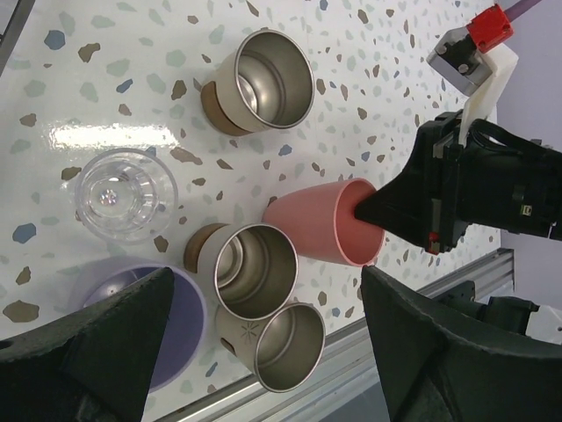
[request] Sideways, where's the red-pink cup seen at [314, 215] compared to the fingertips? Give it in inches. Answer in a sentence.
[reply] Lining my fingers up with the red-pink cup seen at [314, 215] takes a sideways move of 1.3 inches right.
[request] If I wanted my jaws lined up with the metal strip seen at [346, 371], how far would I slide sideways? Give it in inches. Answer in a sentence.
[reply] Compared with the fingertips, the metal strip seen at [346, 371] sits off to the side by 3.5 inches right.
[request] How far off are the gripper fingertips from the tan cup seen at [279, 347]? Give it in inches. Answer in a sentence.
[reply] The tan cup seen at [279, 347] lies roughly 8.8 inches from the fingertips.
[request] How far must the jaws travel forward to reach the level of the metal strip seen at [346, 371]? Give it in inches. Answer in a sentence.
[reply] The axial distance from the jaws to the metal strip seen at [346, 371] is 2.5 inches.
[request] Along the approach vector, what's the offset from the TCP to the red-pink cup seen at [314, 215]? Give it in inches. Answer in a sentence.
[reply] The axial distance from the jaws to the red-pink cup seen at [314, 215] is 4.5 inches.
